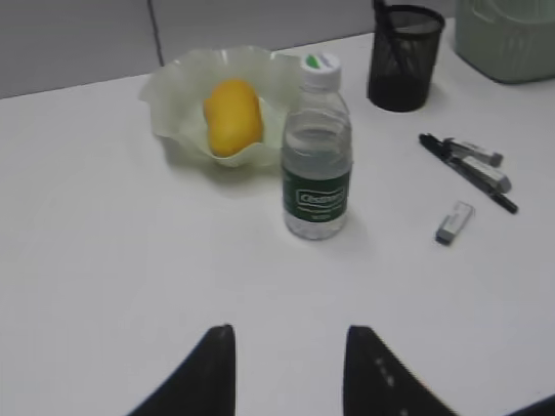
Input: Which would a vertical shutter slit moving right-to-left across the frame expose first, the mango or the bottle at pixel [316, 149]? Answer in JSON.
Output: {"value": "the bottle"}
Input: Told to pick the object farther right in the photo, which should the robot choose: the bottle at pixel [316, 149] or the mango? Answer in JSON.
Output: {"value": "the bottle"}
